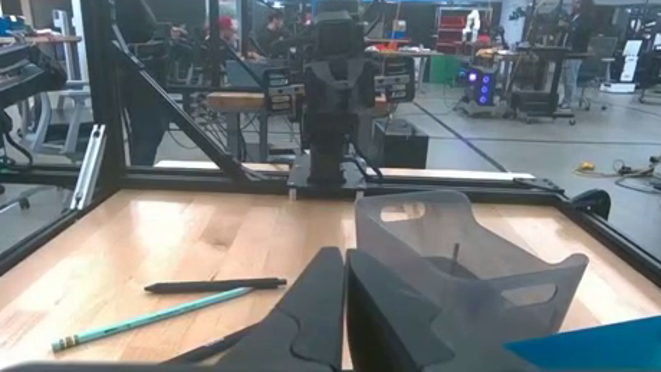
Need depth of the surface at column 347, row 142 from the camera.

76 centimeters.

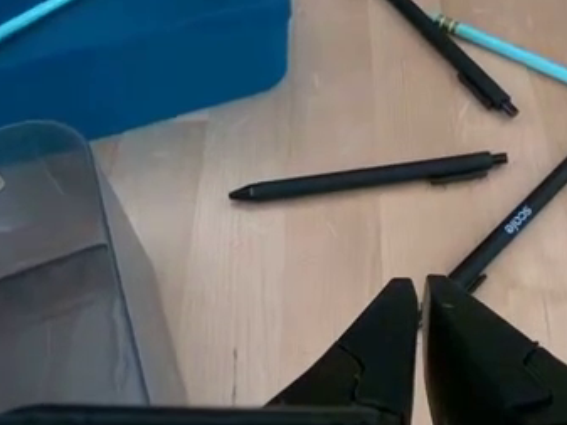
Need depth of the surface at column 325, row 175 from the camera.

28 centimeters.

